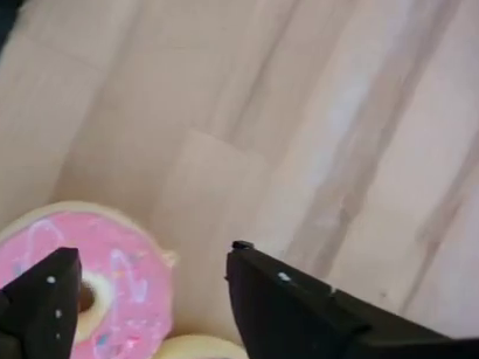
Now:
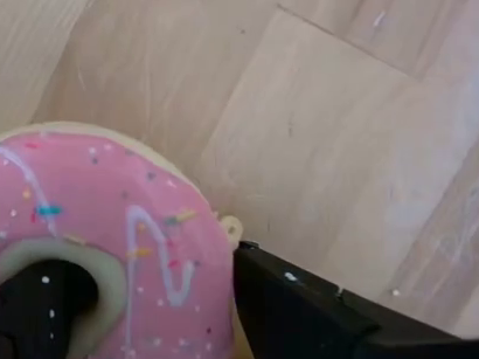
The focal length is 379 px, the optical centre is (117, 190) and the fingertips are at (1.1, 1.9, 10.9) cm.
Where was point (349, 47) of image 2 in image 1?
[235, 149]
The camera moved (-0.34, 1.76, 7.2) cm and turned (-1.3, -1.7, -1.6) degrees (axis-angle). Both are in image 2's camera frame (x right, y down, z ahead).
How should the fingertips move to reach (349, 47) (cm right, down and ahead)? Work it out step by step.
Same point in image 1: (235, 149)
Lens distortion: small
With the camera's turn undone = (235, 149) rotated by (1.3, 1.7, 1.6) degrees = (249, 143)
Disparity in x = 249 - 349 = -100 px
Pixels from centre = 249 - 117 = 132 px
Depth = (focal length * move right - pixels from centre * move ahead) / disparity = (379 * (-0.34) - 132 * 7.2) / (-100) = (-128.86 - 950.4) / (-100) = -1079.26 / (-100) = 10.8 cm
Right of the camera = (x - centre x) * depth / focal length = (349 - 117) * 10.8 / 379 = 6.6 cm
Down from the camera = (y - centre y) * depth / focal length = (47 - 190) * 10.8 / 379 = -4.1 cm
From the fingertips = (right, down, depth) - fingertips = (6.6, -4.1, 10.8) - (1.1, 1.9, 10.9) = (5.5, -6.0, -0.1) cm
Between the fingers? no
